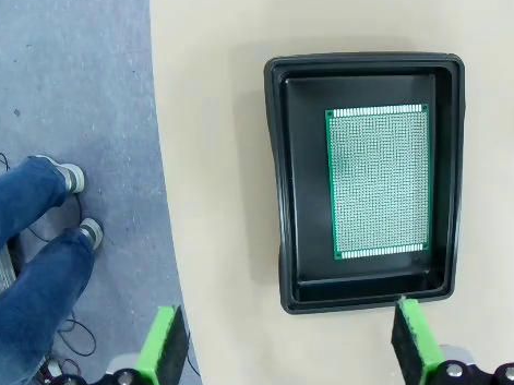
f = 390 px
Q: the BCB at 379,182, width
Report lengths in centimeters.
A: 8.1
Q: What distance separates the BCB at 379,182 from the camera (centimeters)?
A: 29.7
